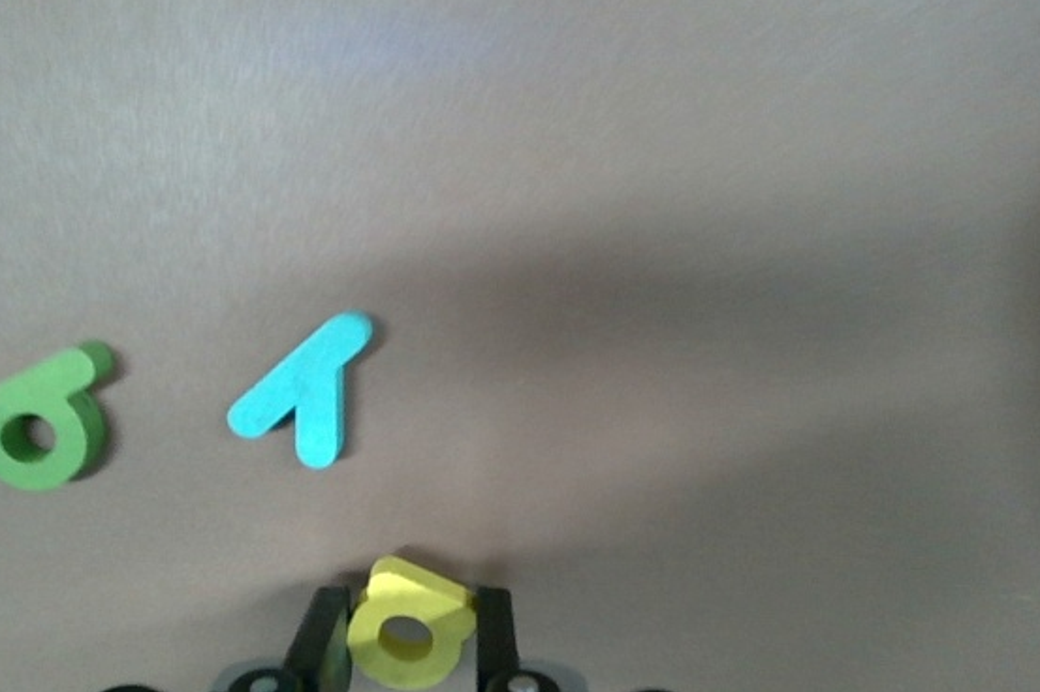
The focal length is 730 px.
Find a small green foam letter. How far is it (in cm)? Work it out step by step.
Position in the image: (47, 392)
Edge pixels: (26, 371), (79, 473)
Size in the image = sqrt((79 - 26)^2 + (473 - 371)^2) = 115 px
Actual size ≈ 2.3 cm
Depth = focal length * actual size / size in the image = 730 * 2.3 / 115 = 14.6 cm
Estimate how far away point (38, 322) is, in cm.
15.3
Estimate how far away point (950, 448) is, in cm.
15.7
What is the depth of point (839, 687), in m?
0.17
